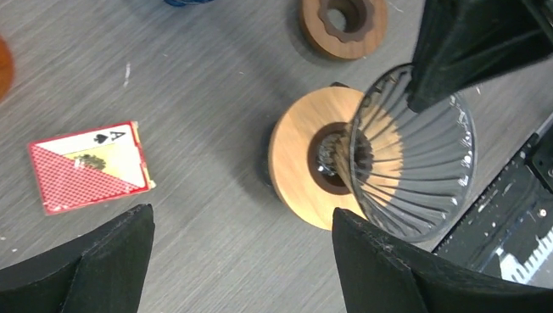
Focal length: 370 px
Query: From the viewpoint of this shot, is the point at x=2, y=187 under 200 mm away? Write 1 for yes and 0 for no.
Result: 0
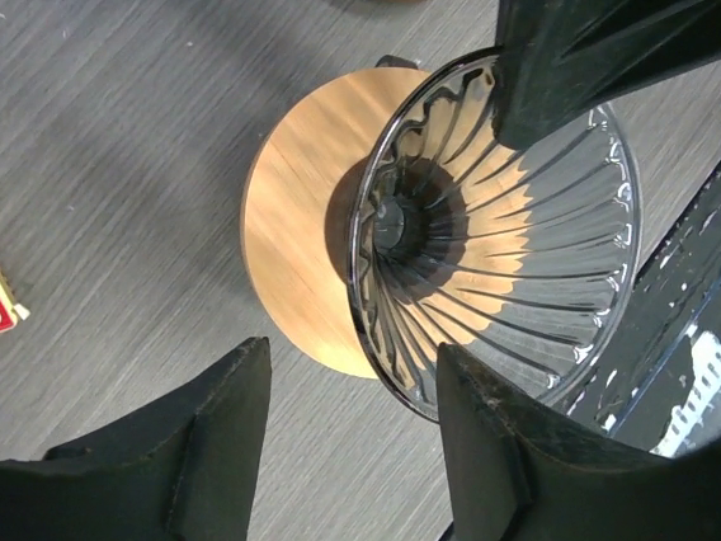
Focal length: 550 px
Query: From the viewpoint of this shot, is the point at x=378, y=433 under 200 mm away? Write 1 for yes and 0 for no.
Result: 0
